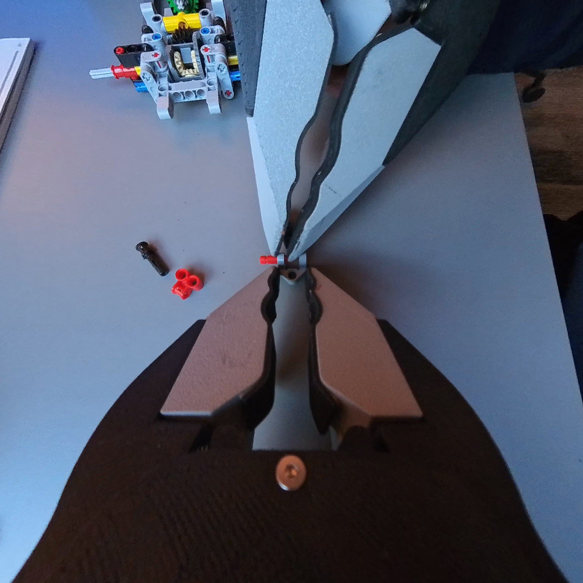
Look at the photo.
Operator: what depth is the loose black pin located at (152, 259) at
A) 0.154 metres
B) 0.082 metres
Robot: A
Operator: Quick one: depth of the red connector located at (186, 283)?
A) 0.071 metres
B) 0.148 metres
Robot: B
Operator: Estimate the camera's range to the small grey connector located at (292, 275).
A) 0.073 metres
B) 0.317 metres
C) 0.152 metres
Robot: C
